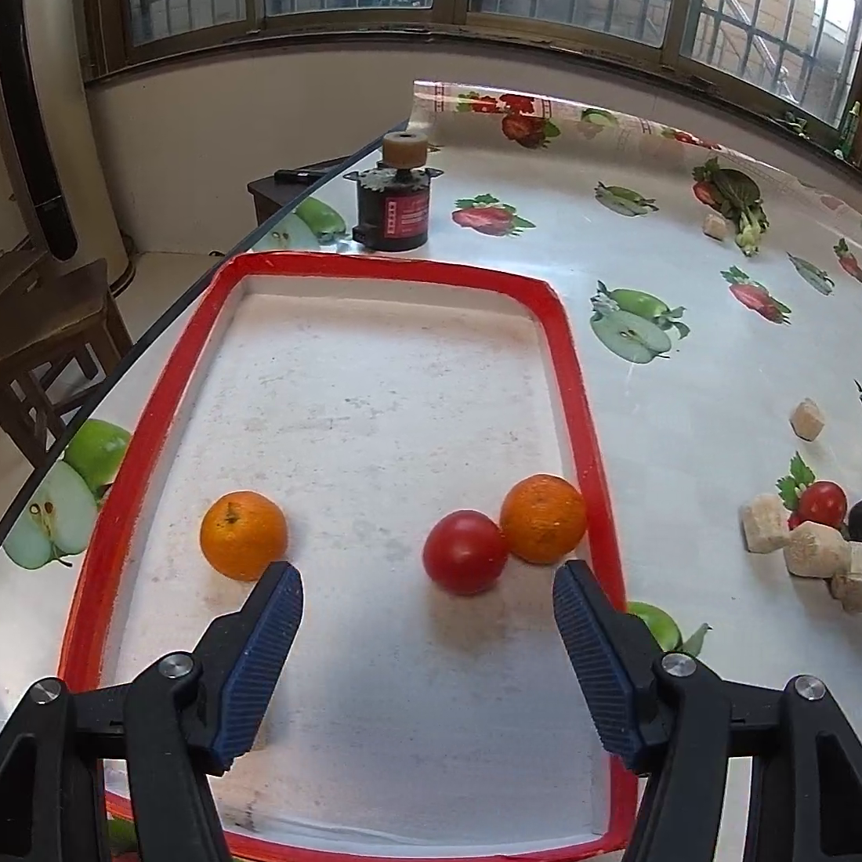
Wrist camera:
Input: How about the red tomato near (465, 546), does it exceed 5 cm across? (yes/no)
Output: No
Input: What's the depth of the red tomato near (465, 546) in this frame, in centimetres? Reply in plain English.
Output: The range from the camera to the red tomato near (465, 546) is 17.7 cm.
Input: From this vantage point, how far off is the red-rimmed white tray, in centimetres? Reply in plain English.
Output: Measured from the camera, the red-rimmed white tray is 25.3 cm away.
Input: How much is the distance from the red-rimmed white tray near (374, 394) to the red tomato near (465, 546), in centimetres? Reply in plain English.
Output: The distance from the red-rimmed white tray near (374, 394) to the red tomato near (465, 546) is 10.8 cm.
